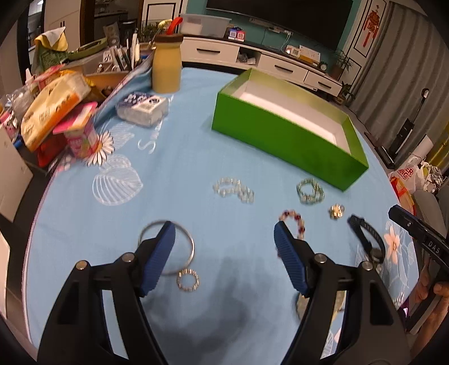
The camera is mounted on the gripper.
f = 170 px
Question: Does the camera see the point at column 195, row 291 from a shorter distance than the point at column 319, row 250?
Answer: yes

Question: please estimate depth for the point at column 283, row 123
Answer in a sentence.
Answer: The distance between the lens and the point at column 283, row 123 is 22.8cm.

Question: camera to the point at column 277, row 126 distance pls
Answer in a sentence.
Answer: The distance between the camera and the point at column 277, row 126 comes out to 23.7cm.

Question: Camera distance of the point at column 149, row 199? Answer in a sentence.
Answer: Along the camera's viewing axis, the point at column 149, row 199 is 19.1cm out.

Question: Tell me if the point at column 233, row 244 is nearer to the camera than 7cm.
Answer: no

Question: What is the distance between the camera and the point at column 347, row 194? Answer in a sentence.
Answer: The camera is separated from the point at column 347, row 194 by 26.9cm.

